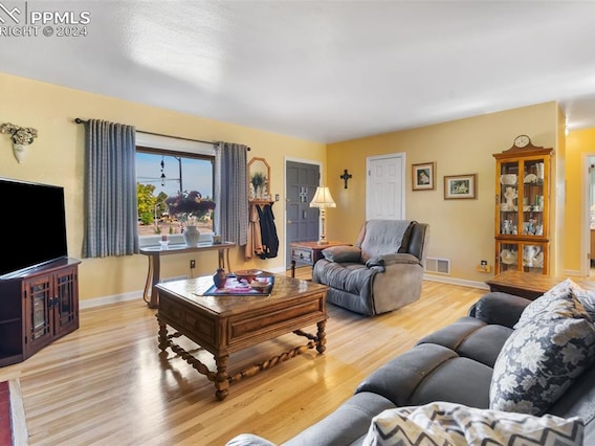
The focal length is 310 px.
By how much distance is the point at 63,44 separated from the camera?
2515 mm

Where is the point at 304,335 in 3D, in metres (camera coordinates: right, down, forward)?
(0.05, 0.90, 2.52)

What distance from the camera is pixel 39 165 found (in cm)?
324

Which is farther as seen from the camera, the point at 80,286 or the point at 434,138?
the point at 434,138

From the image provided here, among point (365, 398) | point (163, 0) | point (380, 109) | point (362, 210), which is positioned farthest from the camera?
point (362, 210)

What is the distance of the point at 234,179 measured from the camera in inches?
187

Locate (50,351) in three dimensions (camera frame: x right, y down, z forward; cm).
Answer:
(-198, 103, 250)

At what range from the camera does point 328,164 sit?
6.44m

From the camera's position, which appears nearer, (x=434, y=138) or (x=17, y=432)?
(x=17, y=432)

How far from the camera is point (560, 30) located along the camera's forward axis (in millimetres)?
2346

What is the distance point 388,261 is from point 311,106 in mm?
2193

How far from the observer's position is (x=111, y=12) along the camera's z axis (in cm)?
210

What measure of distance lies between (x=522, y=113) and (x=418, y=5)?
2960mm

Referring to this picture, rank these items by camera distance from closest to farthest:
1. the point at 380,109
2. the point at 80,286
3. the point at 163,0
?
the point at 163,0 → the point at 80,286 → the point at 380,109

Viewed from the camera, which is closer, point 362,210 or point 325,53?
point 325,53

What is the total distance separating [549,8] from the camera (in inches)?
82.6

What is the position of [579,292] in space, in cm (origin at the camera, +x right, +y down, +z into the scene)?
(140, 35, 157)

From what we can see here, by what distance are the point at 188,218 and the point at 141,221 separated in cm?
58

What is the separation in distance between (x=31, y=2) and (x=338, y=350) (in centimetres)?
325

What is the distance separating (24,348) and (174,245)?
1965 mm

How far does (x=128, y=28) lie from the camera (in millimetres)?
2295

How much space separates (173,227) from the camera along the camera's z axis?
4.37 meters

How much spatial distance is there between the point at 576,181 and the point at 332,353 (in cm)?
528
